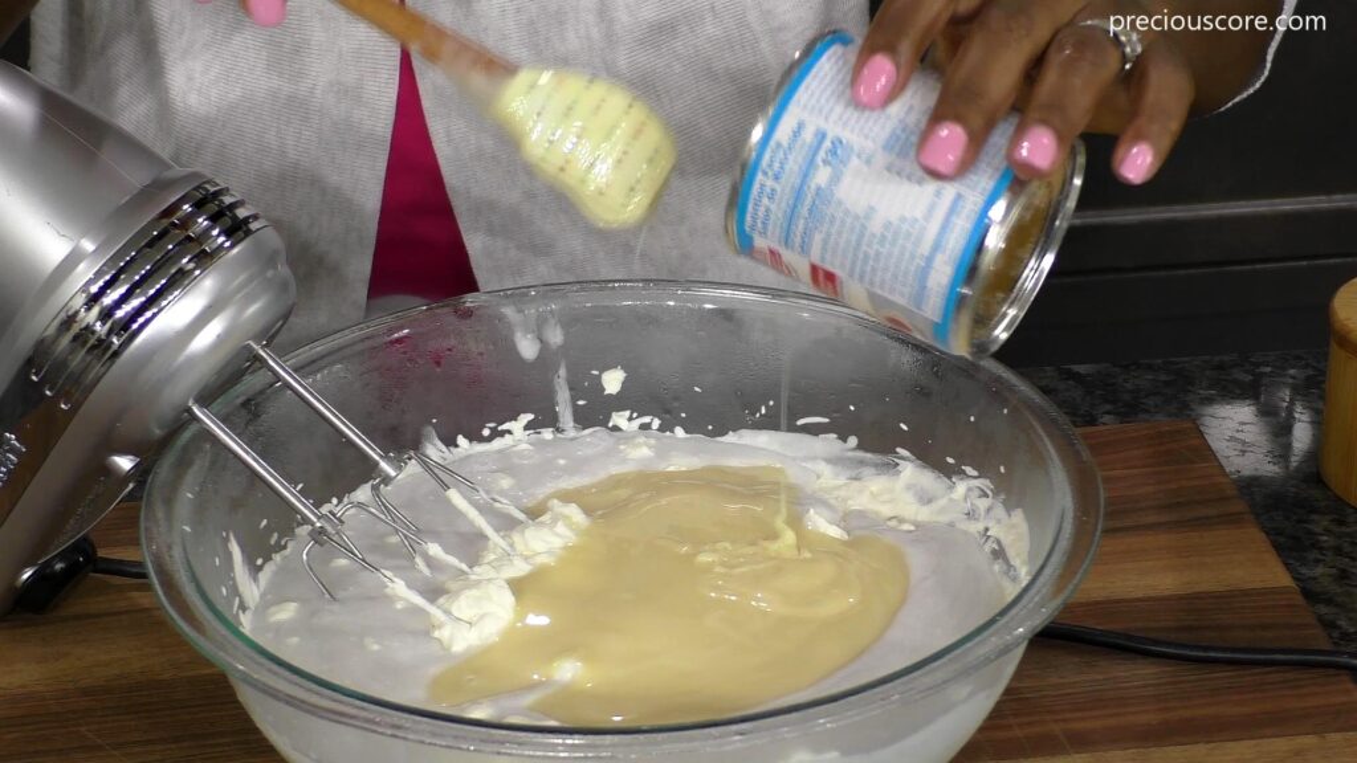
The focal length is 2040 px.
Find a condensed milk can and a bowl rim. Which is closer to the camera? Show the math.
Condensed milk can: at (895, 211), depth: about 58.9 cm
Bowl rim: at (677, 734), depth: about 53.5 cm
Compare the depths: 53.5 < 58.9
Closer: bowl rim
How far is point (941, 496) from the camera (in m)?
0.714
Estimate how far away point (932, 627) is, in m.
0.635
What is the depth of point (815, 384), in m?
0.751
